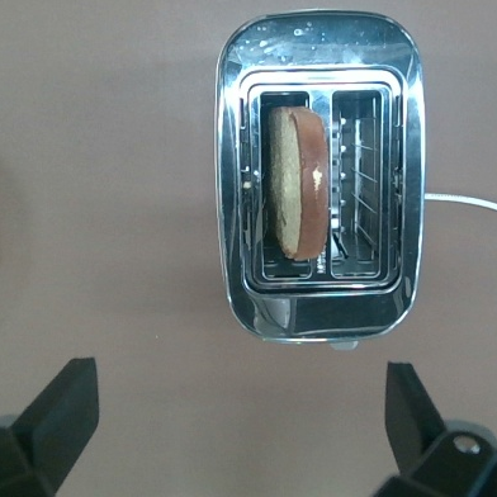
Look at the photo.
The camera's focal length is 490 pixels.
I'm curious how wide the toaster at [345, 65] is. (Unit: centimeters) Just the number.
15.5
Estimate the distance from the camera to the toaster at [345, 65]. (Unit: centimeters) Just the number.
34.9
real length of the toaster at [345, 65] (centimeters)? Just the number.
24.5
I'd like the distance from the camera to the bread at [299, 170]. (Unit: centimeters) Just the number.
31.0
